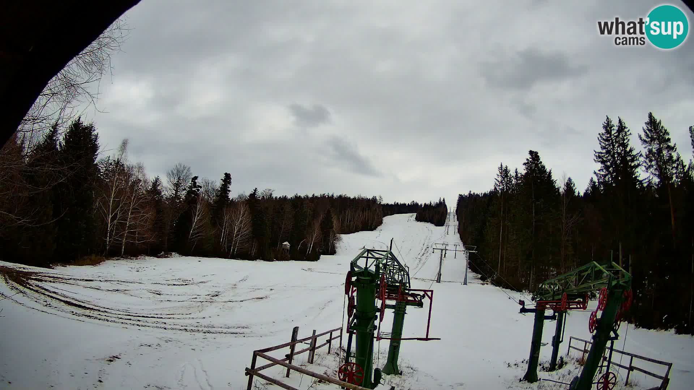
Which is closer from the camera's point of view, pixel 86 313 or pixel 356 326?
pixel 356 326

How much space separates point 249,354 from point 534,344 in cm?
1374

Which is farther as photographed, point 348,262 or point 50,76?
point 348,262

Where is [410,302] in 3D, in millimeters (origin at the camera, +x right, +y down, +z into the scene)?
(3145, 5331, 16062)

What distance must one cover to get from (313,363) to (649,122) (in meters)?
28.8

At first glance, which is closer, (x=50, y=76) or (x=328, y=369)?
(x=50, y=76)

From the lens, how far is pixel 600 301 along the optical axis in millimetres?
12422

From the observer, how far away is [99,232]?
35188 mm

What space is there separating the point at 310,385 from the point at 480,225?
2282 inches

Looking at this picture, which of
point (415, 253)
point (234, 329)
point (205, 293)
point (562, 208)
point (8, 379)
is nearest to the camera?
point (8, 379)

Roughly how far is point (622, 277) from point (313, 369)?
13.2m

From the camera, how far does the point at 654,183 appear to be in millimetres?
24594

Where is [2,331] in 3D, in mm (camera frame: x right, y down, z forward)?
(-11226, 4456, 10555)

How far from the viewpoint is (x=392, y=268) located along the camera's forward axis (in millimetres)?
17078

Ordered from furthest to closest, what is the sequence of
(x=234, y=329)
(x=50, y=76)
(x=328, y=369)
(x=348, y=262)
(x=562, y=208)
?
(x=348, y=262)
(x=562, y=208)
(x=234, y=329)
(x=328, y=369)
(x=50, y=76)

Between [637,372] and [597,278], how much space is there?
5276 mm

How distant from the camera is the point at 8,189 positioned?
9.74m

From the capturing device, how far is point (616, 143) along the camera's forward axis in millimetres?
27203

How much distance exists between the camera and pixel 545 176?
37938 mm

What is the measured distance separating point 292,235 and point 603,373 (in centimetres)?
5963

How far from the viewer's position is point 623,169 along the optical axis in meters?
25.6

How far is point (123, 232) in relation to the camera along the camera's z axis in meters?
36.4

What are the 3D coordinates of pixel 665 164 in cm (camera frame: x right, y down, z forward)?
(2292, -220, 2331)
